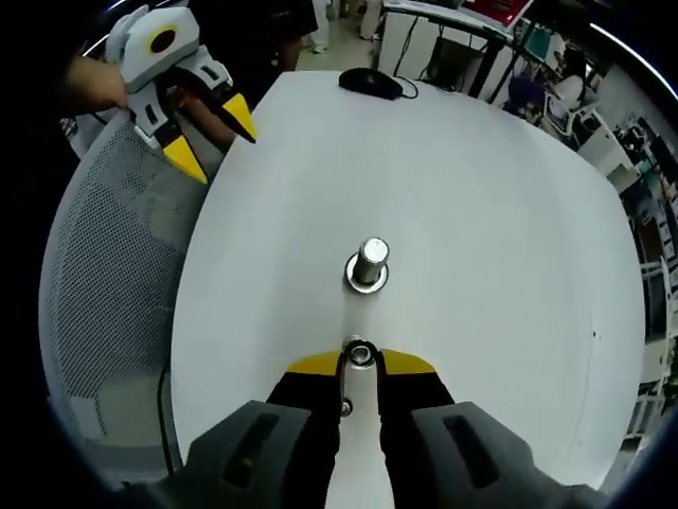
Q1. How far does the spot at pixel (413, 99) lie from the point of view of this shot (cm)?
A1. That's 31.6 cm.

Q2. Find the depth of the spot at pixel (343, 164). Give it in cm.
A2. Roughly 24.6 cm from the viewpoint.

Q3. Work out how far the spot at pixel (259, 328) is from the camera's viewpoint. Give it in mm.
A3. Approximately 179 mm.

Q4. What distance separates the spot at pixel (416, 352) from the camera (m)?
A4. It's roughly 0.181 m from the lens.

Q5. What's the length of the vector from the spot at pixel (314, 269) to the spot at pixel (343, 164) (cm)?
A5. roughly 12.9 cm

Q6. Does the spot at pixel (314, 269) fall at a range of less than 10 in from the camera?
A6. Yes.

